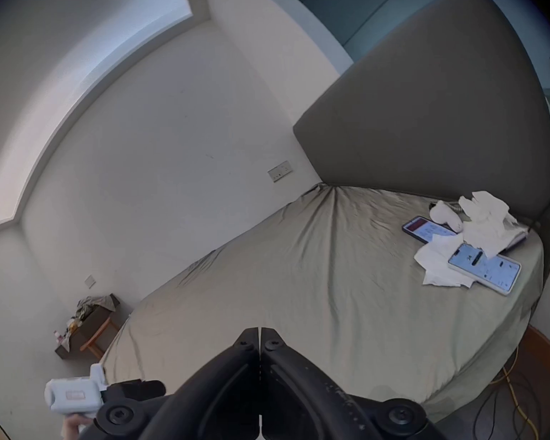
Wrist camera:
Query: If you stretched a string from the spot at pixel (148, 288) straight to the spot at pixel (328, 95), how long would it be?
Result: 78.9 inches
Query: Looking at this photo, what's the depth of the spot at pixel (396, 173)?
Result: 26.0 inches
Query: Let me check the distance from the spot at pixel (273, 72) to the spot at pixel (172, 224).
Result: 54.3 inches
